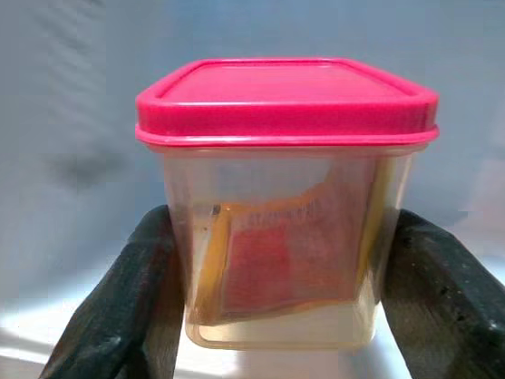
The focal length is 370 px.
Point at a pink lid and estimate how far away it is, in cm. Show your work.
Location: (287, 98)
Opposite edges: (136, 104), (438, 101)
Span in the image = √((438 − 136)² + (104 − 101)²) = 302 px
Physical span ≈ 5.6 cm
Distance = focal length × physical span ÷ span in the image = 370 × 5.6 ÷ 302 = 6.9 cm
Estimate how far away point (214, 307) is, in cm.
9.3
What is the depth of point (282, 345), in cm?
10.1
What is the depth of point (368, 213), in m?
0.07
